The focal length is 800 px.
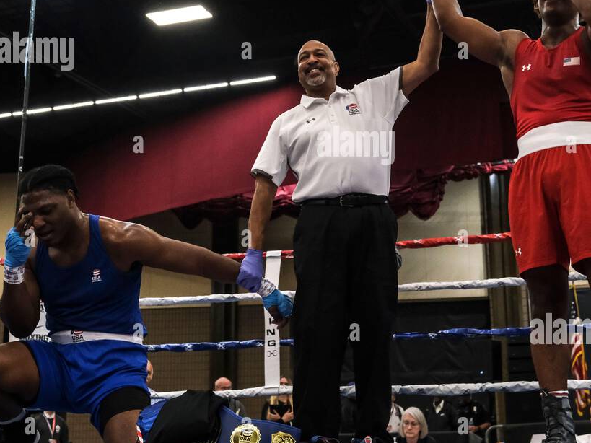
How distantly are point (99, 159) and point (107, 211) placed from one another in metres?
0.85

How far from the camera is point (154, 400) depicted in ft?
13.7

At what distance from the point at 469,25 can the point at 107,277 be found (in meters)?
1.36

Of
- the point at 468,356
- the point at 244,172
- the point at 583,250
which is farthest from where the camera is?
the point at 468,356

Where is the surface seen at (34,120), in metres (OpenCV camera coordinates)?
(-3.01, -1.18, 9.41)

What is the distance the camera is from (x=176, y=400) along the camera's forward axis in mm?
2071

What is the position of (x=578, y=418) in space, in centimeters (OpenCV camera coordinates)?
(285, 198, 795)

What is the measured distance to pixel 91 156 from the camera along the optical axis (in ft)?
31.2

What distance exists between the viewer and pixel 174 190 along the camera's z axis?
8165 millimetres

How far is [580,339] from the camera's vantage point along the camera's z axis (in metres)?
7.49

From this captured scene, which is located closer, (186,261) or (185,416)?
(185,416)

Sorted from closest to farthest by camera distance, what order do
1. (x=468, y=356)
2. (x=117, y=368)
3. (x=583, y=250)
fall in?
(x=583, y=250)
(x=117, y=368)
(x=468, y=356)

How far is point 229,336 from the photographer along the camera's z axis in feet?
33.3

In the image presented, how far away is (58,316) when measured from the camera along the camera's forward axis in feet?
8.36

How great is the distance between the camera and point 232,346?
4.10 m

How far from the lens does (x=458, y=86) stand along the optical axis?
672 cm

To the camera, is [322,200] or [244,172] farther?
[244,172]

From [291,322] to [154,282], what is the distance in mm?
8530

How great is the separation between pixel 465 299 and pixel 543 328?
25.3 ft

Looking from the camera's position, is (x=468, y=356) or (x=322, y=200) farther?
(x=468, y=356)

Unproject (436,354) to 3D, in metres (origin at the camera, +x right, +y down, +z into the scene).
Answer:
(1.63, 1.54, 9.18)

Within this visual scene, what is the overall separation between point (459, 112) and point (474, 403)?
117 inches

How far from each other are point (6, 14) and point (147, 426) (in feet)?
24.4
